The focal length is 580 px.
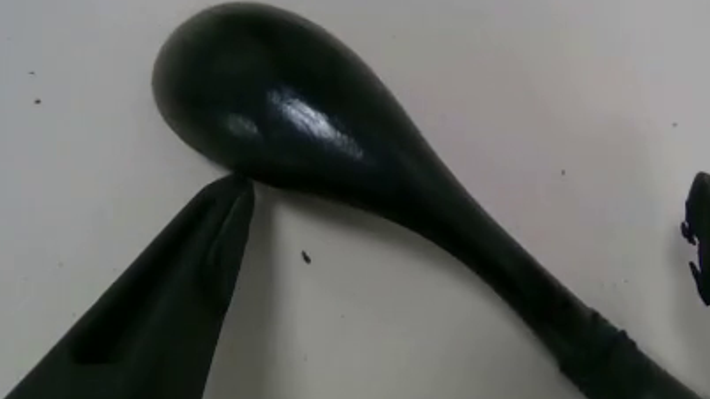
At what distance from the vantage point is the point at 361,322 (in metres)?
0.139

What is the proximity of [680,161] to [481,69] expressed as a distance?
0.064 meters

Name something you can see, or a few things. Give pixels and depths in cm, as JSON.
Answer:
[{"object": "spoon", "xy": [447, 223], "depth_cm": 12.0}]

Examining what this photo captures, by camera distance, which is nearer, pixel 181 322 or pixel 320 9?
pixel 181 322

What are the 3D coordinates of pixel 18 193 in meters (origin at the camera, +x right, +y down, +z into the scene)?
(-0.077, -0.001, 0.144)

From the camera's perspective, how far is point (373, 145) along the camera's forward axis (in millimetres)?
121

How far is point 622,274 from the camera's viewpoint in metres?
0.145

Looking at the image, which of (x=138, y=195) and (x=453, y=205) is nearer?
(x=453, y=205)

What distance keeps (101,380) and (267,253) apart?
0.068m

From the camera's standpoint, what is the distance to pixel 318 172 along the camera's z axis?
121 millimetres

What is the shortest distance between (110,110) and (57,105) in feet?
0.040

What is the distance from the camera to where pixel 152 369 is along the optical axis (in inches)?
3.13

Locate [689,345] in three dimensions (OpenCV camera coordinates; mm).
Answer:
(88, 39, 141)

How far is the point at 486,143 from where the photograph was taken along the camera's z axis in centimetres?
15.3

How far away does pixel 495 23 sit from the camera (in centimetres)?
16.3

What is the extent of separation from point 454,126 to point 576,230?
1.70 inches

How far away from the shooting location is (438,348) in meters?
0.138
